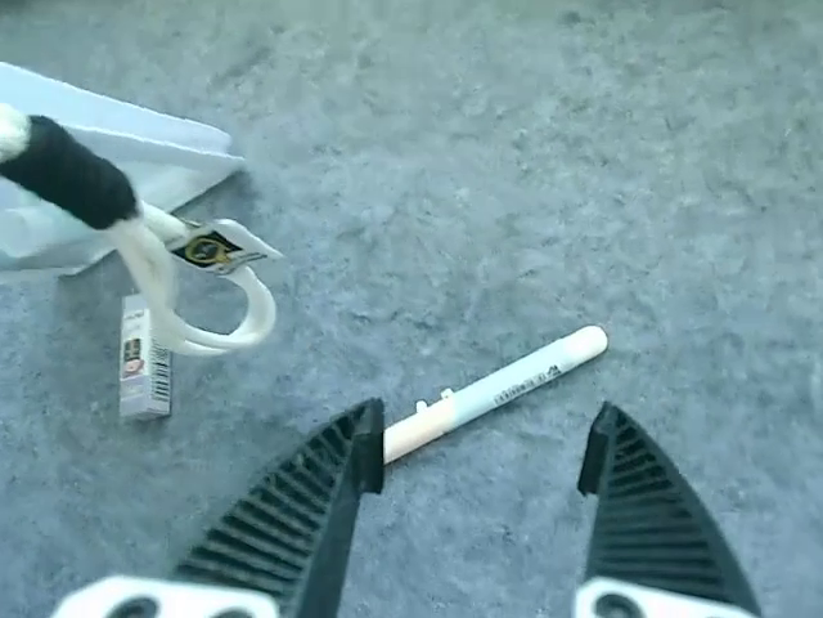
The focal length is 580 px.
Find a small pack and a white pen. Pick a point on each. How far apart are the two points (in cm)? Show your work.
Small pack: pixel (142, 353), depth ≈ 26.7 cm
White pen: pixel (497, 392), depth ≈ 21.6 cm
Gap across the image ≈ 15.7 cm
Depth gap = 26.7 − 21.6 = 5.1 cm
Distance = √(gap across the image² + depth gap²) = √(15.7² + 5.1²) = 16.5 cm
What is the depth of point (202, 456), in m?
0.256
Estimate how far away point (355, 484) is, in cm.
11.3
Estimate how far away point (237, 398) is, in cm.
25.9
